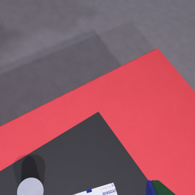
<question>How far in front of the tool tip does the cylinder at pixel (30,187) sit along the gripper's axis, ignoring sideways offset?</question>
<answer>20.2 centimeters</answer>
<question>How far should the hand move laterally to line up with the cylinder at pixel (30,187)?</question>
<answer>left by 7.9 centimeters</answer>
